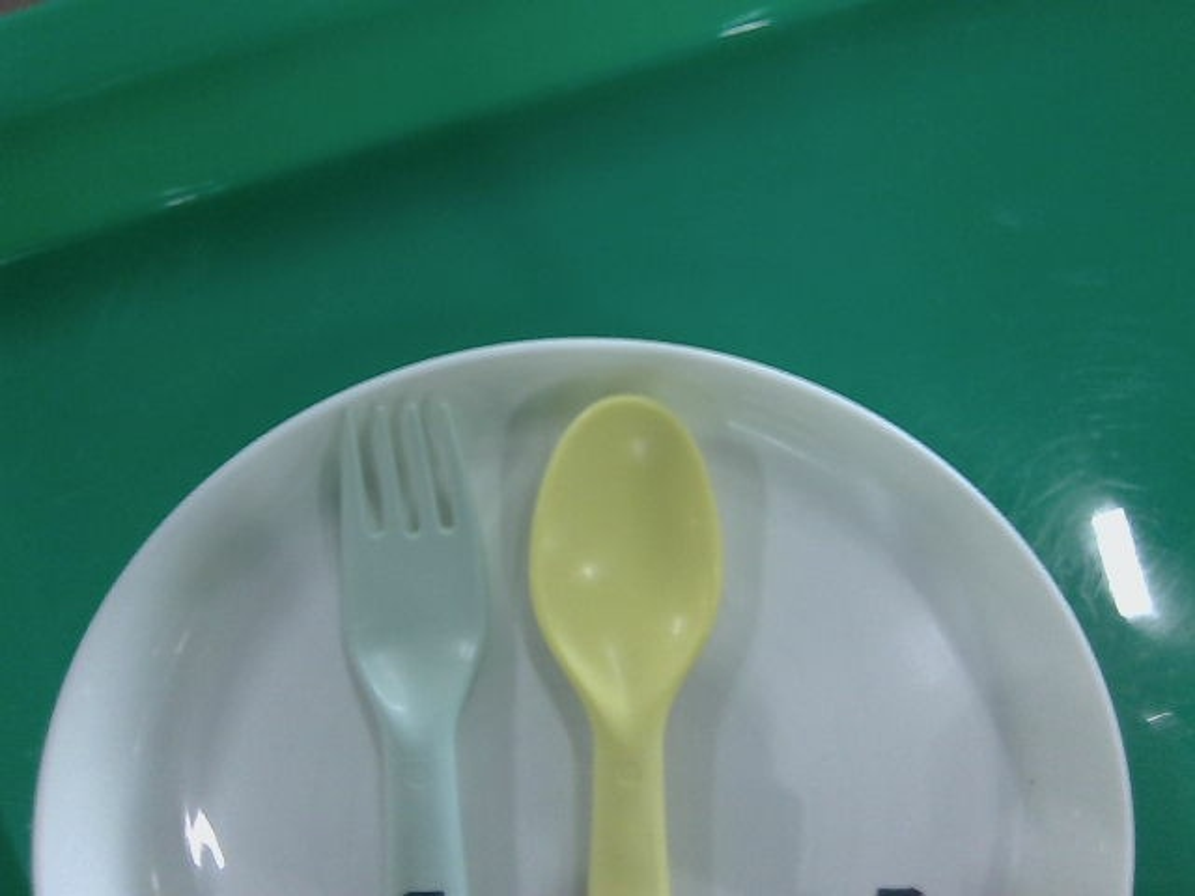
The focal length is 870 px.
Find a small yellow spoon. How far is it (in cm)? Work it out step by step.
Position in the image: (628, 559)
Endpoints: (548, 645), (702, 645)
Apparent span = 702 - 548 = 154 px
Real span ≈ 2.7 cm
Distance = focal length · real span / apparent span = 870 · 2.7 / 154 = 15.3 cm
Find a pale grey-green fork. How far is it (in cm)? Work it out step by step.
Position in the image: (417, 596)
Endpoints: (345, 647), (483, 645)
Apparent span = √((483 - 345)² + (647 - 645)²) = 138 px
Real span ≈ 2.5 cm
Distance = focal length · real span / apparent span = 870 · 2.5 / 138 = 15.8 cm
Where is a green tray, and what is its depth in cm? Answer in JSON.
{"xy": [843, 224], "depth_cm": 16.4}
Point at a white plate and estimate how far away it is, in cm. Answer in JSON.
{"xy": [880, 652], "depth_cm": 15.9}
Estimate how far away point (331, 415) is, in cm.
15.0
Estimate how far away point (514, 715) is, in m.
0.162
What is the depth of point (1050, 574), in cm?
16.7
